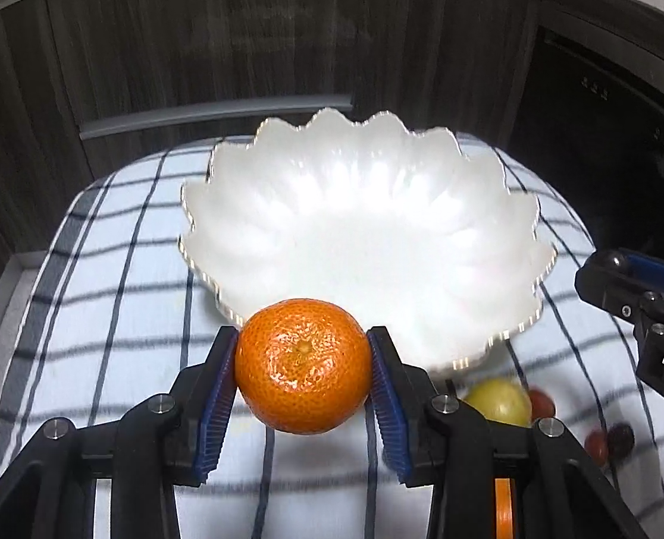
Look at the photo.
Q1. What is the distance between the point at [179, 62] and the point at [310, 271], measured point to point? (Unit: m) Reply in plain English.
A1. From the point at [179, 62] to the point at [310, 271] it is 0.536 m.

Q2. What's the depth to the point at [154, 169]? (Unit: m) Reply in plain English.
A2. The estimated depth of the point at [154, 169] from the camera is 0.384 m.

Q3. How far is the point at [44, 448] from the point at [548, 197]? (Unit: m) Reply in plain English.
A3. As the crow flies, the point at [44, 448] to the point at [548, 197] is 0.486 m.

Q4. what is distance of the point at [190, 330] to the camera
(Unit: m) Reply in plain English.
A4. The point at [190, 330] lies at roughly 0.250 m from the camera.

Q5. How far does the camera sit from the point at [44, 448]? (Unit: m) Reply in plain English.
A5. The camera sees the point at [44, 448] at a depth of 0.051 m.

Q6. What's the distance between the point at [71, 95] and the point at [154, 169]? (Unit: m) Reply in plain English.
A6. The point at [71, 95] and the point at [154, 169] are 0.411 m apart.

